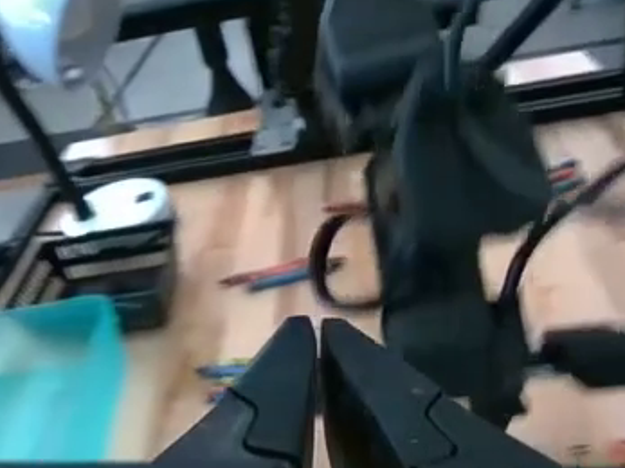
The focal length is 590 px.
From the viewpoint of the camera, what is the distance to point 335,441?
0.296 feet

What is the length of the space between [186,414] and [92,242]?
23.2cm

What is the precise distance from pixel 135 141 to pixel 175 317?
0.405 metres

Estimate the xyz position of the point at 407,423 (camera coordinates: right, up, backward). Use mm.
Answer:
(11, -22, -67)

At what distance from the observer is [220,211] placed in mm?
668

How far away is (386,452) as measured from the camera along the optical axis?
67 mm

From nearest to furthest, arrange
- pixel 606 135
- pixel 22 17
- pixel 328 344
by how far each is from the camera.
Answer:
1. pixel 328 344
2. pixel 22 17
3. pixel 606 135

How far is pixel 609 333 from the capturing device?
0.289 metres

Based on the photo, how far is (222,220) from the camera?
0.651 m

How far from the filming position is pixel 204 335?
1.678 ft

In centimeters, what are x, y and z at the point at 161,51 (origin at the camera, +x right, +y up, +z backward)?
(-99.8, 119.9, -376.8)

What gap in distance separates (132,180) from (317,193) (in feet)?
0.756

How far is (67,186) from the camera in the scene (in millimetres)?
630

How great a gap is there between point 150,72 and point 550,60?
10.154 feet

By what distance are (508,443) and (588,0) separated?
3.652 meters

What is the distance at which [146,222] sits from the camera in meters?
0.628

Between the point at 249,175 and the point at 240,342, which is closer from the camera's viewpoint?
the point at 240,342

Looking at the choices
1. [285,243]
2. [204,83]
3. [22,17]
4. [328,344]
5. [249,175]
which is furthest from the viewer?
[204,83]

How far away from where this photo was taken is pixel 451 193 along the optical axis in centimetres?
23.9

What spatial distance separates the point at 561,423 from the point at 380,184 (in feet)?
0.738

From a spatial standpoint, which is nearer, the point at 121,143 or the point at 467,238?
the point at 467,238

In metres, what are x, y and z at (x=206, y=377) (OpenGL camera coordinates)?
(-0.088, -0.117, -0.471)
